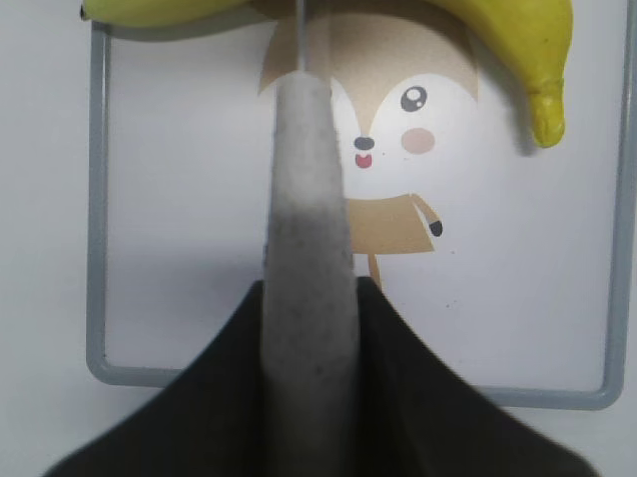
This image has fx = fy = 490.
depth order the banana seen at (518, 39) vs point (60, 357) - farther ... Point (60, 357)
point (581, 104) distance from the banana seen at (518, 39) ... 46 mm
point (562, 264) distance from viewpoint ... 205 mm
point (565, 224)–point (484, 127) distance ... 52 mm
